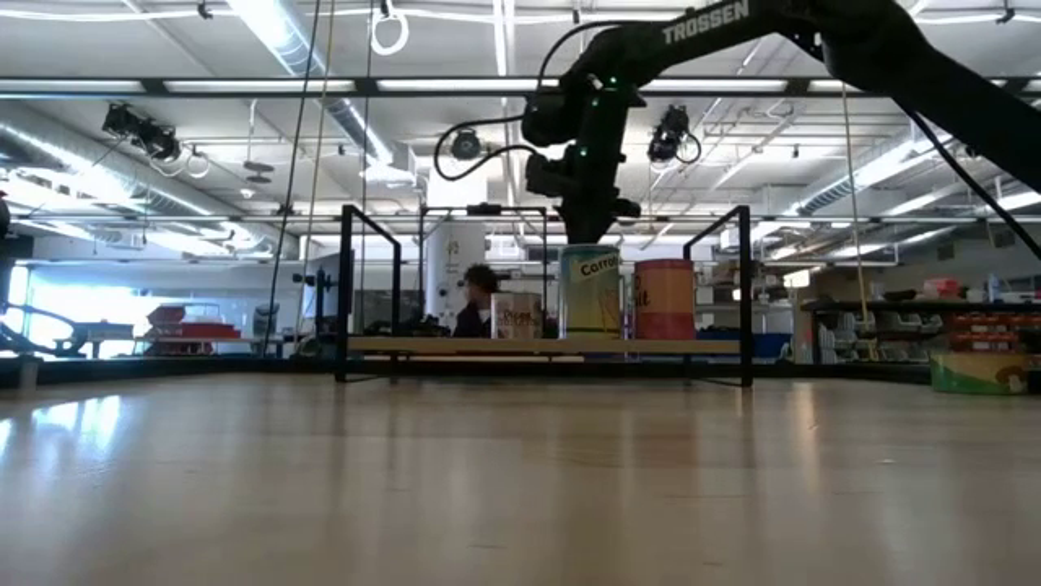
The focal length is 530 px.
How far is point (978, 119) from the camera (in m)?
0.431
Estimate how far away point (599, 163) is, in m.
0.627
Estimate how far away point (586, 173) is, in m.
0.629
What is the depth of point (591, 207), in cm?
63.2
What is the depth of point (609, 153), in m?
0.625
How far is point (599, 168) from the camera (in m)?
0.627
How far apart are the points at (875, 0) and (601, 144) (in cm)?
28.2
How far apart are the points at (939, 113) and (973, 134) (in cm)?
3.2
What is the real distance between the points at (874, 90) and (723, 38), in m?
0.158
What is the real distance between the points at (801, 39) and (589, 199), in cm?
27.2
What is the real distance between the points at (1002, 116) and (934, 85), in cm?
5.6
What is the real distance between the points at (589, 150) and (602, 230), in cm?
9.7
